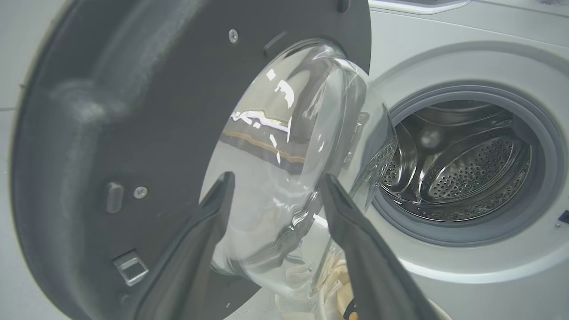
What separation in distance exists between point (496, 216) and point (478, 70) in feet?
0.999

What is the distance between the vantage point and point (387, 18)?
0.383 m

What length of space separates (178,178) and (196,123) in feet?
0.106

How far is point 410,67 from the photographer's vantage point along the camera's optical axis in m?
0.402

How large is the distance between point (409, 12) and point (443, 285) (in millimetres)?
564

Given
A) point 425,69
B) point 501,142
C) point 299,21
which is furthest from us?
point 501,142

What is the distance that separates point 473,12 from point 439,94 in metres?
0.139

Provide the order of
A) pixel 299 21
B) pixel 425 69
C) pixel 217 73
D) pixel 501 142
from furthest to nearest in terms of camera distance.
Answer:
pixel 501 142 > pixel 425 69 > pixel 299 21 > pixel 217 73

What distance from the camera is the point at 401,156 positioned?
0.780 meters

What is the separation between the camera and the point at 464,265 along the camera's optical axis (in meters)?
0.459

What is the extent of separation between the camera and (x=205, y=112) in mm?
123

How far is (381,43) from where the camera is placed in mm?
399

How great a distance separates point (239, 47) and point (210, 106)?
38 mm

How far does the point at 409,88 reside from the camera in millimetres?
414

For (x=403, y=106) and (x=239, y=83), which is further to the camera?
(x=403, y=106)

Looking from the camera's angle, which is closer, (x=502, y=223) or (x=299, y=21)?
(x=299, y=21)

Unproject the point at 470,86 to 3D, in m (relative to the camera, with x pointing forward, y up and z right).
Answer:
(0.367, 0.120, 0.328)

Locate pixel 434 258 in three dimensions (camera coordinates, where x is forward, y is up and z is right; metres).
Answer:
(0.486, -0.237, 0.348)

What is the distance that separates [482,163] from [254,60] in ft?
2.783

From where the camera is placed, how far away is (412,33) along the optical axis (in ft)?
1.226

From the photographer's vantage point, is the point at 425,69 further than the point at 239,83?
Yes

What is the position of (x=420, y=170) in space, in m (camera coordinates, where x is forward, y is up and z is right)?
(0.769, -0.054, 0.492)

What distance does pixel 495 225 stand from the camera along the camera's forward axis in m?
0.425
